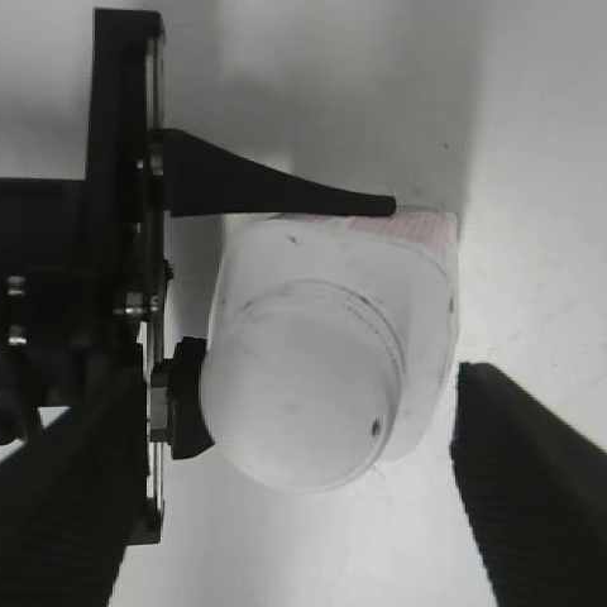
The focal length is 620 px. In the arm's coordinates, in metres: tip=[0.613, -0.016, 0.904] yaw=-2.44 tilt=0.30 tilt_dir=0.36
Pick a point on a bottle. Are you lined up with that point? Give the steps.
Bottle: at (419, 271)
Going straight down, the gripper lands at: (301, 410)
Offset right in the image: about 0.019 m
Offset up in the image: about 0.022 m
Image right, in the arm's axes = (cos(yaw), sin(yaw)) = (cos(-2.44), sin(-2.44)) = (-0.764, -0.645)
Image up, in the arm's axes = (-sin(yaw), cos(yaw)) = (0.645, -0.764)
Move = offset right * image right + offset up * image up = 0.019 * (-0.764, -0.645) + 0.022 * (0.645, -0.764) = (0.000, -0.029) m
Goal = tip + move = (0.613, -0.016) + (0.000, -0.029) = (0.613, -0.045) m
Distance to move = sqrt(0.000^2 + (-0.029)^2) = 0.029 m
Lined up (within 0.02 m)? 0.029 >= 0.02, so no
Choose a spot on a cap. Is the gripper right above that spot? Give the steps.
Cap: at (305, 386)
Going straight down, the gripper lands at: (301, 410)
Offset right in the image: about 0.001 m
Offset up in the image: about 0.008 m
Image right, in the arm's axes = (cos(yaw), sin(yaw)) = (cos(-2.44), sin(-2.44)) = (-0.764, -0.645)
Image up, in the arm's axes = (-sin(yaw), cos(yaw)) = (0.645, -0.764)
Move = offset right * image right + offset up * image up = 0.001 * (-0.764, -0.645) + 0.008 * (0.645, -0.764) = (0.004, -0.007) m
Goal = tip + move = (0.613, -0.016) + (0.004, -0.007) = (0.617, -0.023) m
Distance to move = sqrt(0.004^2 + (-0.007)^2) = 0.008 m
Lined up (within 0.02 m)? 0.008 < 0.02, so yes
